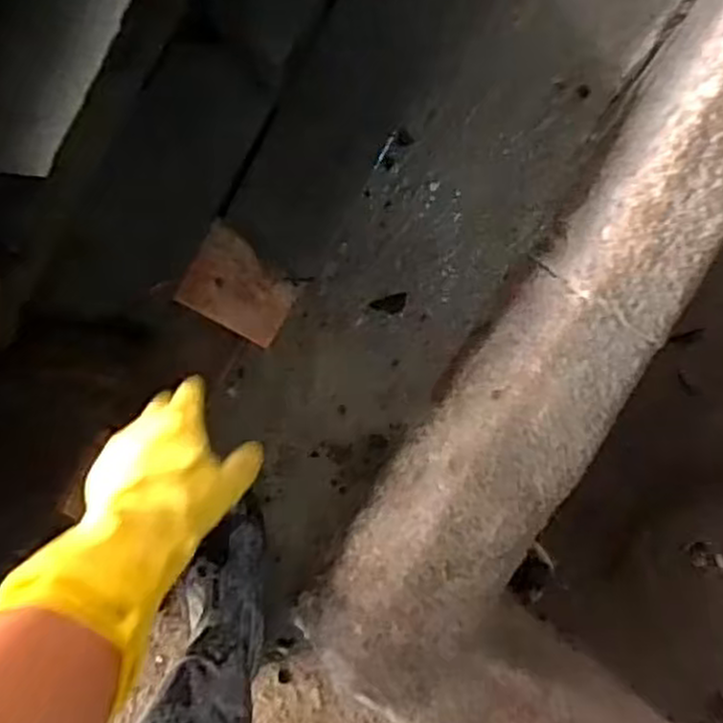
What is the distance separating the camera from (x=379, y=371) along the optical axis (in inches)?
36.56

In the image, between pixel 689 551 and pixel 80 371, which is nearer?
pixel 80 371

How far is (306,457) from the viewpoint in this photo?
3.153ft

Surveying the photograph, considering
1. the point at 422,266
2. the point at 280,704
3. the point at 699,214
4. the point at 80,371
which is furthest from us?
the point at 280,704

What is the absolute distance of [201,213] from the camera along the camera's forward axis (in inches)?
30.44

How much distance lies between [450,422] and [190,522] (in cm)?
38.9

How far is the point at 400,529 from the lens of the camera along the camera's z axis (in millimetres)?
866

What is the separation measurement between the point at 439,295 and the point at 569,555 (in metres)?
0.354

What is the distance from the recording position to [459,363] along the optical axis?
895mm

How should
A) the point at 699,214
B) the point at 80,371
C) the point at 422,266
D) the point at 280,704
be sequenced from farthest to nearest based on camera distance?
the point at 280,704 > the point at 422,266 > the point at 80,371 > the point at 699,214

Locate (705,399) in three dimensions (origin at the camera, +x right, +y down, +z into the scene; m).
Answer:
(0.413, 0.045, 0.903)

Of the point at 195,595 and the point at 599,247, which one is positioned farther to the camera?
the point at 195,595

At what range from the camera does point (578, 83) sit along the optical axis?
82.4 cm

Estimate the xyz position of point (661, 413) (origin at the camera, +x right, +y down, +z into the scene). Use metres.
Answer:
(0.361, 0.061, 0.910)

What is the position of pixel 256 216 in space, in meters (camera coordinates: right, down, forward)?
(-0.105, -0.148, 0.775)

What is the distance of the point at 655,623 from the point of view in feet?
3.149

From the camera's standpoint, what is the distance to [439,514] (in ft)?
2.738

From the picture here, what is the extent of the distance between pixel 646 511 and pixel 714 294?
10.89 inches

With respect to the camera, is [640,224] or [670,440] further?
[670,440]

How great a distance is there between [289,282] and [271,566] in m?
0.389

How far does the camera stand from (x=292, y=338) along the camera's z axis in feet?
3.044

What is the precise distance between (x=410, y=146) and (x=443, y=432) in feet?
1.072

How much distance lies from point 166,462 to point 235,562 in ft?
1.331
